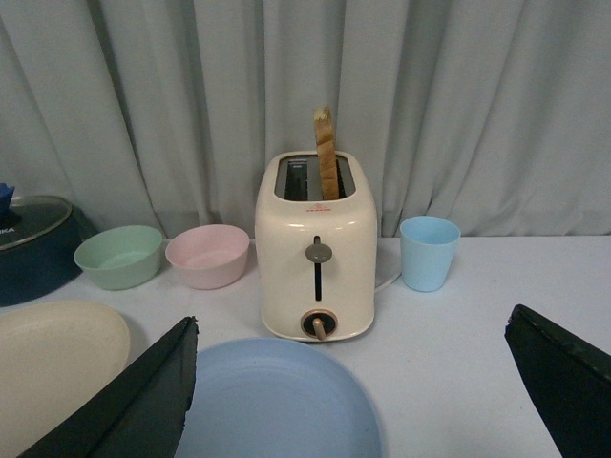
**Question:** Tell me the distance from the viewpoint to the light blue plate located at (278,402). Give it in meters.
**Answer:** Close to 0.371 m.

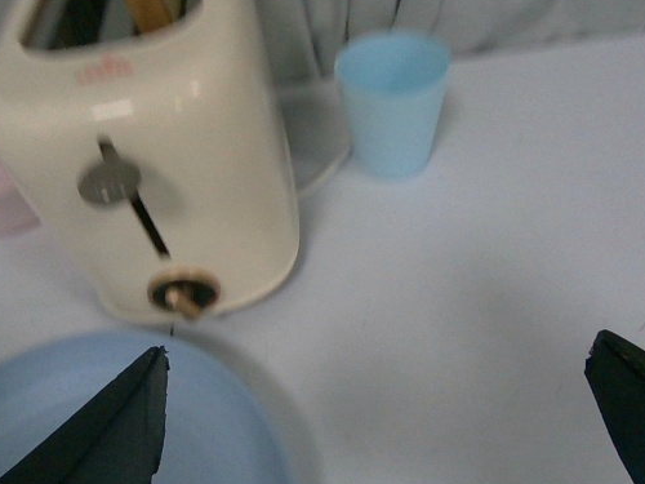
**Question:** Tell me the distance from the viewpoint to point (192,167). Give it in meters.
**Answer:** Close to 0.230 m.

